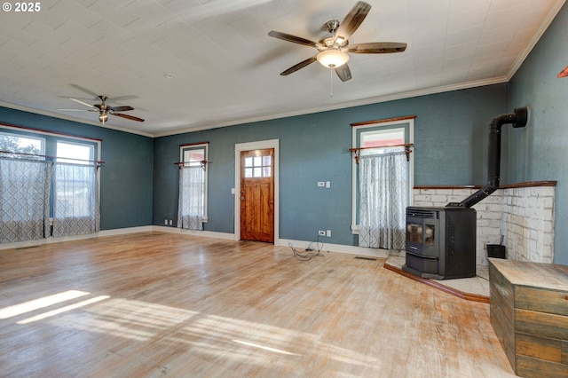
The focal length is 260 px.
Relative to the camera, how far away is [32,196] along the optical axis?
17.4 feet

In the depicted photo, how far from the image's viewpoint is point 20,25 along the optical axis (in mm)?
2635

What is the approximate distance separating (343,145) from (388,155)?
0.89 meters

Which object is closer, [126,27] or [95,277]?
[126,27]

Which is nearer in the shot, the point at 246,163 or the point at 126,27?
the point at 126,27

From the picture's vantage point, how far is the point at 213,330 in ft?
6.96

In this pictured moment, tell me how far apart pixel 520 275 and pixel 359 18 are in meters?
2.24

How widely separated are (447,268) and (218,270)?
10.1 ft

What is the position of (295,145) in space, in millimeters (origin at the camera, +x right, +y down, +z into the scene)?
(259, -930, 5562)

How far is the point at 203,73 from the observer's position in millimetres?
3768

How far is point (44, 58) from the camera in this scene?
3.30 metres

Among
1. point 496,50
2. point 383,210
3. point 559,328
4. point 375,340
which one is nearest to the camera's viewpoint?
point 559,328

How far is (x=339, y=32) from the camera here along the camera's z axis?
2348 mm

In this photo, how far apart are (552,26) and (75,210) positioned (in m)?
8.47

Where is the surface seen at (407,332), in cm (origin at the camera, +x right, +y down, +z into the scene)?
(101, 117, 210)

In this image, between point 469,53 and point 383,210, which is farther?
point 383,210

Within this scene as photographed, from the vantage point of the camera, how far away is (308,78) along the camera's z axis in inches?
154

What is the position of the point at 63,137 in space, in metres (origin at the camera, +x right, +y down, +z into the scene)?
(-5.02, -1.16, 5.86)

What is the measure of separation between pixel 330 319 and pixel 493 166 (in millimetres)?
2856

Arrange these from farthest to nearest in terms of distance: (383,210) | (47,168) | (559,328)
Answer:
(47,168) > (383,210) > (559,328)

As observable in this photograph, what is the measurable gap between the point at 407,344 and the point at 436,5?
9.66 feet

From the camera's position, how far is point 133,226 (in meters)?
7.28

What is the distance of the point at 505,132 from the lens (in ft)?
12.5
